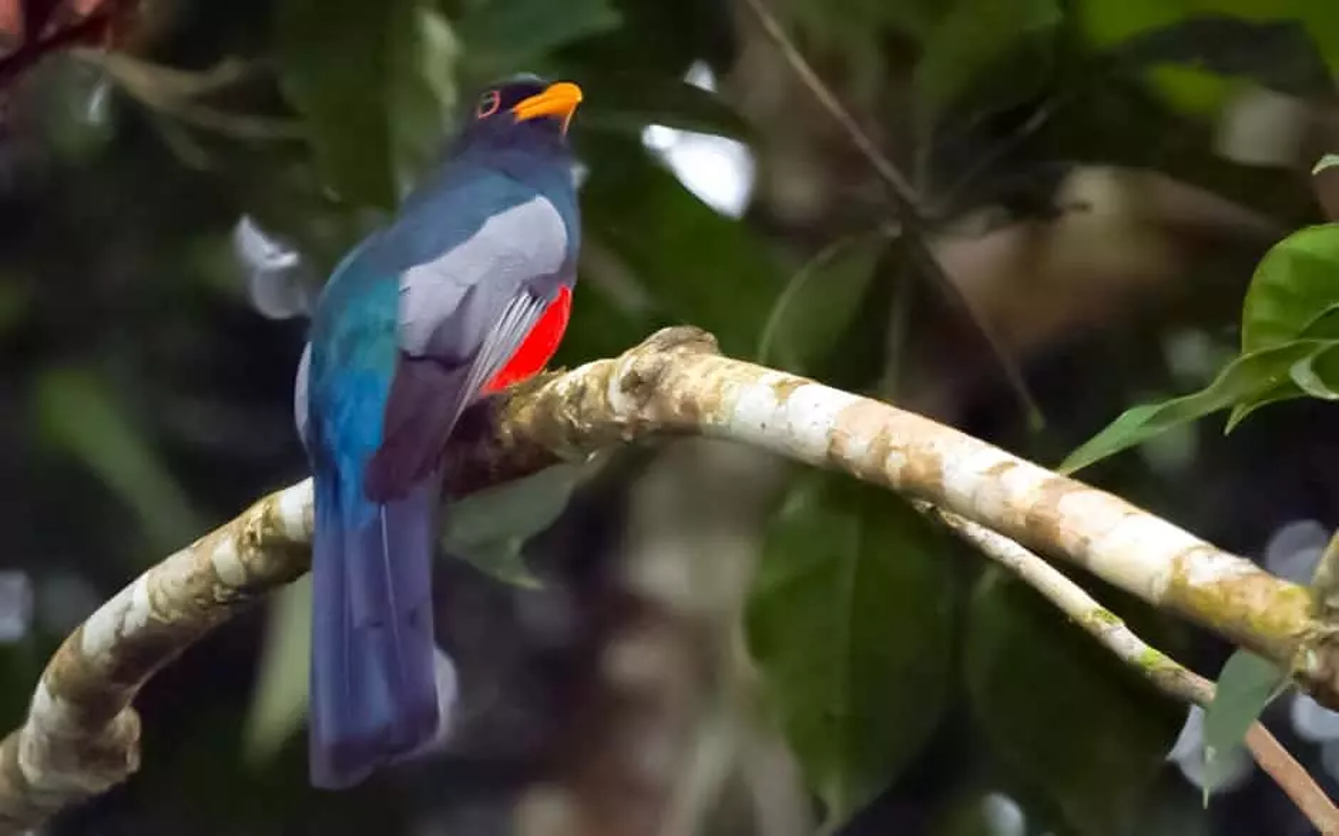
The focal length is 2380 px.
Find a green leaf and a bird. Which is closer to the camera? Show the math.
Green leaf: at (851, 635), depth ≈ 108.7 cm
Bird: at (413, 393), depth ≈ 91.1 cm
Comparison: 91.1 < 108.7
Answer: bird
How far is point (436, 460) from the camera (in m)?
0.910
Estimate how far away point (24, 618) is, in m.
1.223
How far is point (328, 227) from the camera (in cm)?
118.0
